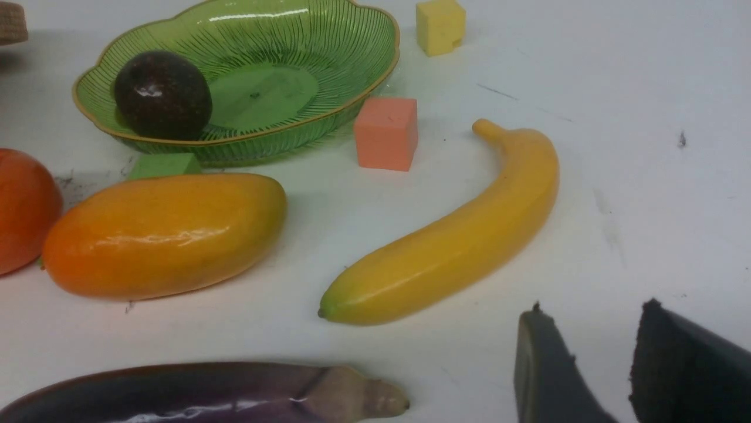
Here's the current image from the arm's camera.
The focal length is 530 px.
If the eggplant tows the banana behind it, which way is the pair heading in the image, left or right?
Left
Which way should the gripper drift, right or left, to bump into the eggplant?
Left
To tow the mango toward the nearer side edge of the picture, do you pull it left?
Yes
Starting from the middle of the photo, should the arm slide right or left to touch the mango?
Left
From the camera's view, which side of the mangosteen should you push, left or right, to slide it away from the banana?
Right
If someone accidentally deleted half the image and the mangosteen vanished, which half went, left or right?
Left
